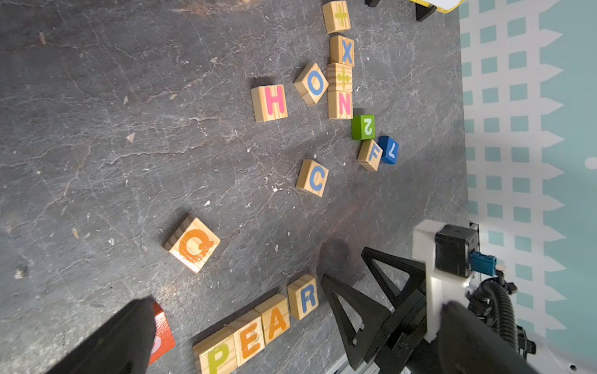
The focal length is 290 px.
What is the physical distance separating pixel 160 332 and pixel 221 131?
148 millimetres

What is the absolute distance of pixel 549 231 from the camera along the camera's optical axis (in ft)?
2.006

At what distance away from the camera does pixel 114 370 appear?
8.2 centimetres

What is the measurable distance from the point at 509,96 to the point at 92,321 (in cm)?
74.7

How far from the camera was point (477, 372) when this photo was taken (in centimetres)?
8.3

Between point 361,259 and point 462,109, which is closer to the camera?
point 361,259

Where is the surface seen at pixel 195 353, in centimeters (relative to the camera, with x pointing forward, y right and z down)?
(24.8, -8.2, 12.2)

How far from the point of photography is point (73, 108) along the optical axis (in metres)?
0.179

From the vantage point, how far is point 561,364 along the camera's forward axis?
0.390 metres

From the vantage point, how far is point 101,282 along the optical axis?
20.2cm

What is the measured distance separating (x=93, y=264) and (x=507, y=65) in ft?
2.449

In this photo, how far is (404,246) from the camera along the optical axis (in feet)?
1.586

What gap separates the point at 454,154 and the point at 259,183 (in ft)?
1.615

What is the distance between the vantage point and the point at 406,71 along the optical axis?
0.456 meters

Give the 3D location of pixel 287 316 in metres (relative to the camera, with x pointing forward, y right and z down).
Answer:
(0.305, -0.011, 0.117)

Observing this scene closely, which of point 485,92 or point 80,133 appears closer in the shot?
point 80,133

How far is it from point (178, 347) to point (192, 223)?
9.4cm

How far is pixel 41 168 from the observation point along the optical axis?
0.173 metres

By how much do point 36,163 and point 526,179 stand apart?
770 millimetres

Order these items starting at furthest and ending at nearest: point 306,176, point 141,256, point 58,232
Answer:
point 306,176 > point 141,256 > point 58,232

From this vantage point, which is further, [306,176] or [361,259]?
[361,259]

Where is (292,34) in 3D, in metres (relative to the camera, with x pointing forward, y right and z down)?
(0.294, -0.006, -0.150)

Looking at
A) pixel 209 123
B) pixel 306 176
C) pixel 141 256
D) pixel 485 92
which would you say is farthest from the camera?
pixel 485 92
